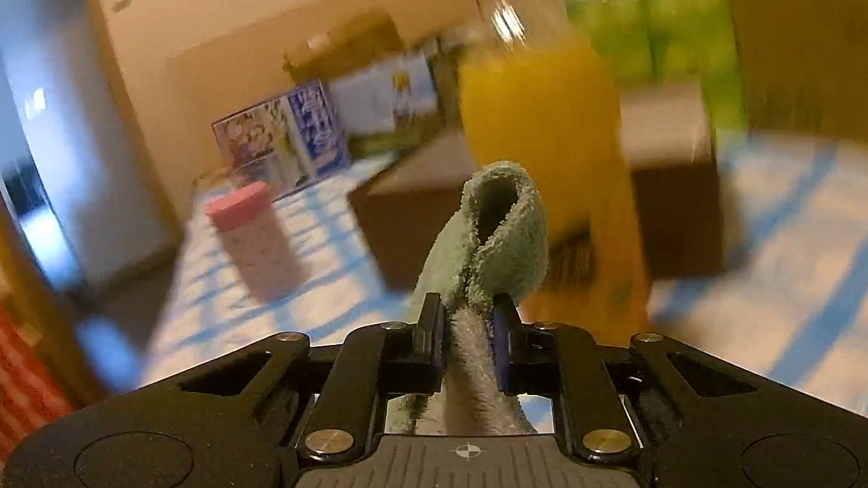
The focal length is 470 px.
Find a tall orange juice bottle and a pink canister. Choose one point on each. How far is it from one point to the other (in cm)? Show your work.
Tall orange juice bottle: at (540, 100), depth ≈ 23.0 cm
Pink canister: at (245, 221), depth ≈ 52.9 cm
Offset in the image plane ≈ 31.7 cm
Depth offset = 52.9 − 23.0 = 29.9 cm
Straight-line distance = √(offset in the image plane² + depth offset²) = √(31.7² + 29.9²) = 43.6 cm
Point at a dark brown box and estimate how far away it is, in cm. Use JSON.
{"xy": [406, 203], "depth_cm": 43.0}
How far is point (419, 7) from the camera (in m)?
1.92
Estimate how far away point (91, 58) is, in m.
2.13
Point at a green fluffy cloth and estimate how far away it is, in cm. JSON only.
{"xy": [487, 252], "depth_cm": 12.9}
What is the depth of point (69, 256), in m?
2.25
